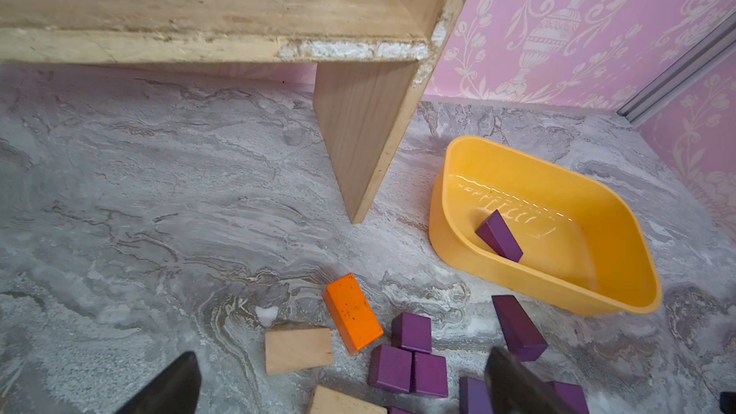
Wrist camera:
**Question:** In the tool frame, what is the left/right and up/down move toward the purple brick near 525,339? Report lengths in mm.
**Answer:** 183 millimeters to the right / 165 millimeters down

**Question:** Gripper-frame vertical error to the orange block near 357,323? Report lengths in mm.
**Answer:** 126 millimeters down

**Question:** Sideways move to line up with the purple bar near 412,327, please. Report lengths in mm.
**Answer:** 64 millimeters to the right

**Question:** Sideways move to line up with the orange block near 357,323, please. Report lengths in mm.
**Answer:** 12 millimeters to the right

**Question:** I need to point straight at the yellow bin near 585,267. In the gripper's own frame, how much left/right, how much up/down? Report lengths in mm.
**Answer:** 314 millimeters to the right / 160 millimeters down

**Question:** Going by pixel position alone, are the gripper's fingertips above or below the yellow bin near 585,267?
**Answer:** below

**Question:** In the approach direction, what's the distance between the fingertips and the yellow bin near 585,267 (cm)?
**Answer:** about 23.6 centimeters

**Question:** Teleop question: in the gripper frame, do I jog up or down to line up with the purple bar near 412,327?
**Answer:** down

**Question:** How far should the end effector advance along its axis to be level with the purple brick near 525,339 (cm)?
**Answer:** about 13.9 centimeters

